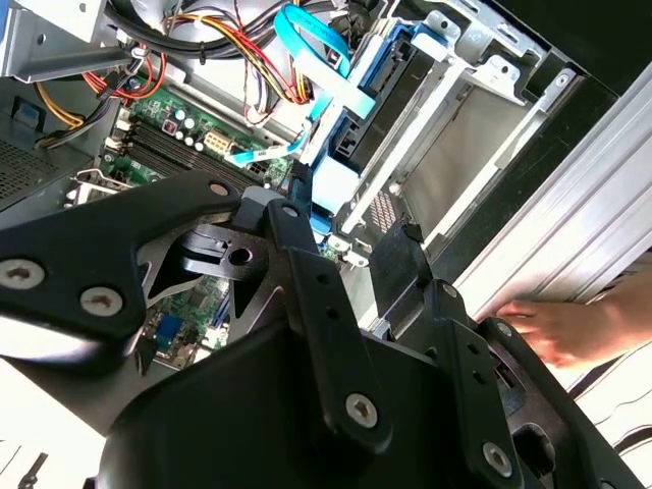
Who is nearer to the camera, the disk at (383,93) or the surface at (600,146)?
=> disk at (383,93)
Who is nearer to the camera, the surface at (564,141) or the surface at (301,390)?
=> surface at (301,390)
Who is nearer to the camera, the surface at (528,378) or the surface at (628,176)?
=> surface at (528,378)
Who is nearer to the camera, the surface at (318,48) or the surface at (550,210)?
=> surface at (318,48)
